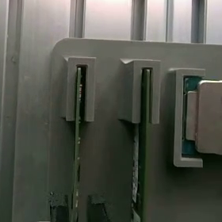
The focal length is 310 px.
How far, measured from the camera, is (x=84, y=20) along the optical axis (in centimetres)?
19.6

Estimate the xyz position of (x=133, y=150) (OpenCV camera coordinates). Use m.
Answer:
(0.013, 0.024, 0.199)

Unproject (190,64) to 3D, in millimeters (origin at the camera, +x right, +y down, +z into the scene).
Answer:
(49, -30, 204)

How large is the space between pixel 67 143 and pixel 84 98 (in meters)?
0.037

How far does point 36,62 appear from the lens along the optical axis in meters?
0.191

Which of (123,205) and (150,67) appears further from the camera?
(123,205)

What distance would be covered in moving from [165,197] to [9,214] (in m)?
0.099

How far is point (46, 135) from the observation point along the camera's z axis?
7.66 inches

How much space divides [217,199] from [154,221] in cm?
4.2

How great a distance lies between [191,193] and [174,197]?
0.037 feet

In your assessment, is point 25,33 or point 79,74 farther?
point 25,33

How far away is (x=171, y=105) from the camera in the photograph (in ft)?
0.661

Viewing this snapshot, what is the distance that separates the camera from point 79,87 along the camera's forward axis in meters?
0.171

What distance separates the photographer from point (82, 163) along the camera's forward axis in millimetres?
195

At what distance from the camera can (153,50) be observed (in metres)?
0.200

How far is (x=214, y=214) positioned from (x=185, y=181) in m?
0.028

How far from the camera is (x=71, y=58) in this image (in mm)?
169

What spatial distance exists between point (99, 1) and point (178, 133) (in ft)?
0.312

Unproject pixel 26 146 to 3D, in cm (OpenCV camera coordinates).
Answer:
(-5.3, 2.2, 19.3)

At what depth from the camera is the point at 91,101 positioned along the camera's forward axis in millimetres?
173

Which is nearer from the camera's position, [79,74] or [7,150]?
[79,74]
